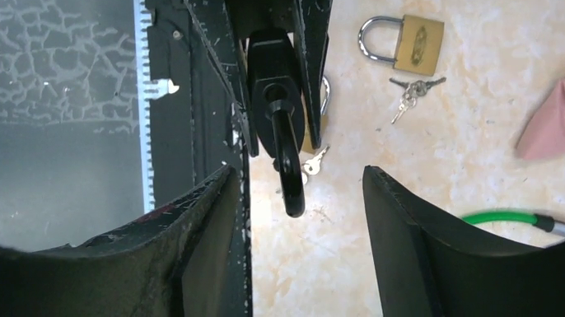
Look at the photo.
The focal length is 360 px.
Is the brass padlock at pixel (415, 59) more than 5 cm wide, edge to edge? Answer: Yes
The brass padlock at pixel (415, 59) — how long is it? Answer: 10.0 cm
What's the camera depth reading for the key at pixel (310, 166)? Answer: 45.7 cm
